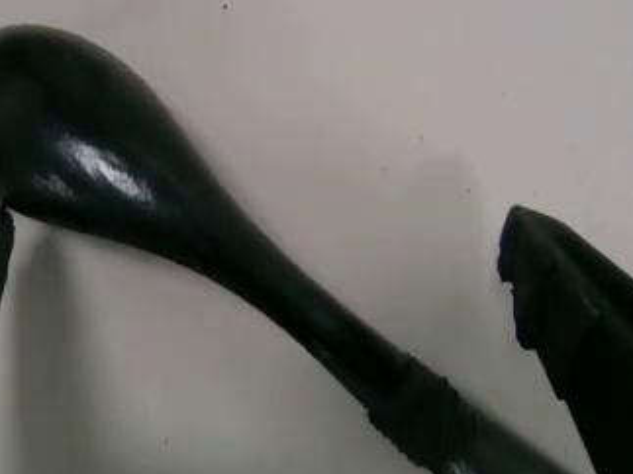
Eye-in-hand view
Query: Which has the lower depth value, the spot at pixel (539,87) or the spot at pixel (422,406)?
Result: the spot at pixel (422,406)
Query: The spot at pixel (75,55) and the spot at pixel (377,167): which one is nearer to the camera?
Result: the spot at pixel (75,55)
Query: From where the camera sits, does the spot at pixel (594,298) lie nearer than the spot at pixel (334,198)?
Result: yes
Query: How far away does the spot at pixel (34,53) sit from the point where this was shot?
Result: about 121mm
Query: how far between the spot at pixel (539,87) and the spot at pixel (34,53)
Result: about 122mm
